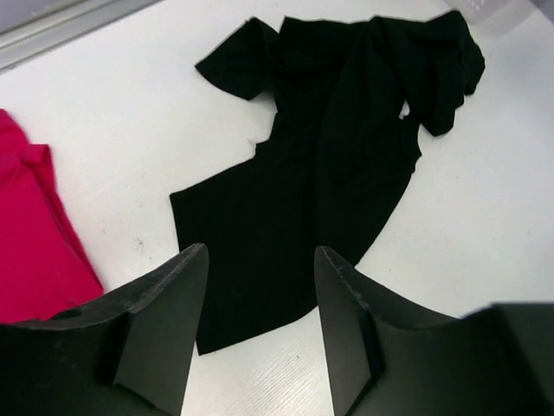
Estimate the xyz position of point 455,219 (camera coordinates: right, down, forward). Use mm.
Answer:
(258, 9, 476)

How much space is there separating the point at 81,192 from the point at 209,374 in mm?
259

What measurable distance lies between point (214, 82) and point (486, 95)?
1.440 feet

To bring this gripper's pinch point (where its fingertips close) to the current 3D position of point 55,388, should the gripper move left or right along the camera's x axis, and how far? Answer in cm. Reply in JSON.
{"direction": "left", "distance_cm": 2.9}

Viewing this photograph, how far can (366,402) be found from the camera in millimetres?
76

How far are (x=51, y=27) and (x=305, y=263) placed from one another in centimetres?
46.4

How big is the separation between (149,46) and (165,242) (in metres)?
0.280

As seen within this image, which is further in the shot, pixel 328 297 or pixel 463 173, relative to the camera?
pixel 463 173

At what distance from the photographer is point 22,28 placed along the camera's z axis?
0.443m

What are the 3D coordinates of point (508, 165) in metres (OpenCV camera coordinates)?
(0.363, -0.073, 0.516)

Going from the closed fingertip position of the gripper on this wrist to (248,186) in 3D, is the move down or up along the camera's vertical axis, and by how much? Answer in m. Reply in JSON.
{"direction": "up", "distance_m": 0.051}

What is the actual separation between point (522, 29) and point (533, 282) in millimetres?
454

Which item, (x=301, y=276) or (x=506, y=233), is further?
(x=506, y=233)

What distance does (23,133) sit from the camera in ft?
1.327

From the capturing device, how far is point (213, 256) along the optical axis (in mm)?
406

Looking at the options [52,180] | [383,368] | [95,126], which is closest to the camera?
[383,368]

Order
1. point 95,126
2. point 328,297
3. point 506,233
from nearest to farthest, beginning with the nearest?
point 328,297 < point 95,126 < point 506,233

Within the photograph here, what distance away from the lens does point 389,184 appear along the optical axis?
46.4 cm

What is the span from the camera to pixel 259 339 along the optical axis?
1.284ft

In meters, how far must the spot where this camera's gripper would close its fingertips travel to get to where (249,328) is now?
0.269

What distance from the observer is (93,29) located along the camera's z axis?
1.527 ft

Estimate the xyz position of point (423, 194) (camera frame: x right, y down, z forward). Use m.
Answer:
(0.213, -0.027, 0.478)

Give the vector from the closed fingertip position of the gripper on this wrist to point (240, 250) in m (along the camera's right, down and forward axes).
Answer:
(-0.035, 0.028, 0.263)

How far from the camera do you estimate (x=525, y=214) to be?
1.631 ft

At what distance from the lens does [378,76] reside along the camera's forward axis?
1.532ft

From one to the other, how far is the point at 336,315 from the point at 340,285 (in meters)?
0.012

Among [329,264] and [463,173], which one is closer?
[329,264]
